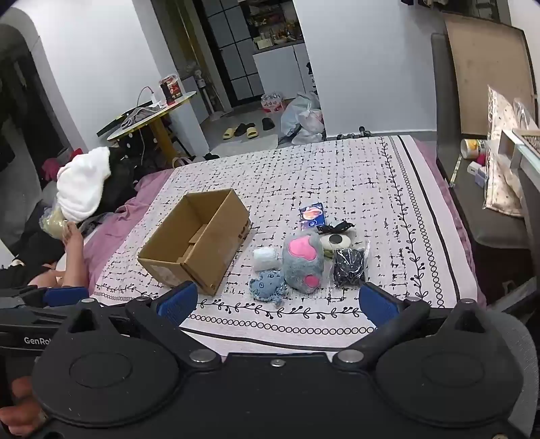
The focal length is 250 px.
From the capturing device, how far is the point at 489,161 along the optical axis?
0.45 m

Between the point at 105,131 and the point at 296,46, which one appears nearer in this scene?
the point at 105,131

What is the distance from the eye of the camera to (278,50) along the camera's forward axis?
237.0 cm

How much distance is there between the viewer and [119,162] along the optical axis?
94.1 cm

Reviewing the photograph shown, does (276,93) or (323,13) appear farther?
(276,93)

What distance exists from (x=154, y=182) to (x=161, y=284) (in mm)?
633

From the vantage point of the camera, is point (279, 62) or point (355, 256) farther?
point (279, 62)

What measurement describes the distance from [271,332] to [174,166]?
4.204ft

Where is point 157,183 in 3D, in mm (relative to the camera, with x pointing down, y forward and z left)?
(-167, 988, 517)

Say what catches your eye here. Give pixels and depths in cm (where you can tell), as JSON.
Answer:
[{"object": "blue knitted octopus", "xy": [267, 285], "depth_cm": 42.7}, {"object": "clear bag", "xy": [349, 267]}, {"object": "small white fluffy ball", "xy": [265, 257], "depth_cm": 45.2}, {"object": "small blue box", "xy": [313, 215], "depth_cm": 53.5}]

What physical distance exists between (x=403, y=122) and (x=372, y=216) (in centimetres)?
140.8

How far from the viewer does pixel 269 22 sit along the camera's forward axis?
245.7cm

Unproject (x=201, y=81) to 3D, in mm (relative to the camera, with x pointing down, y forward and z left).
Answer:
(-1951, 2994, 1062)

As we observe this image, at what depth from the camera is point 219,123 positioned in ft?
10.04

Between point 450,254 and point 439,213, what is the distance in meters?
0.11

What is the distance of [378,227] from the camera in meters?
0.48

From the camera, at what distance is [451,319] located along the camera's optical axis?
6.5cm

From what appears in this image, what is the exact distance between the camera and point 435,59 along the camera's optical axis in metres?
0.55
